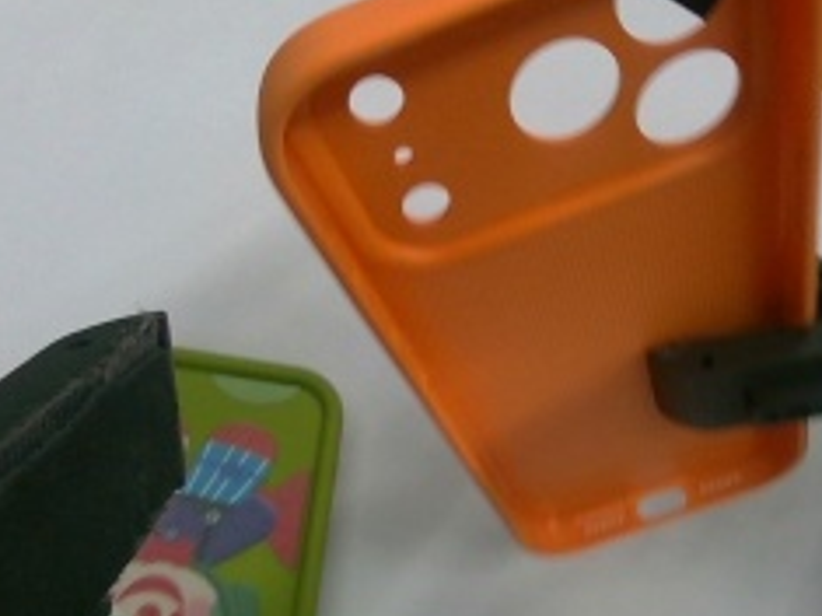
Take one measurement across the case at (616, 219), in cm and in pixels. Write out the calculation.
Physical span: about 7.8 cm
Opposite edges: (369, 322), (821, 134)
Span in the image = sqrt((821 - 369)^2 + (322 - 134)^2) = 490 px
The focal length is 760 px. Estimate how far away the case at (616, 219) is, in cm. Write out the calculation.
Depth = focal length * physical span / span in the image = 760 * 7.8 / 490 = 12.1 cm
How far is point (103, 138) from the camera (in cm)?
27.5
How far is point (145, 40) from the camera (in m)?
0.31
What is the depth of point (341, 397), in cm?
23.8
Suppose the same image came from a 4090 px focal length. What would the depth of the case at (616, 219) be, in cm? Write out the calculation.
Depth = focal length * physical span / span in the image = 4090 * 7.8 / 490 = 65.1 cm
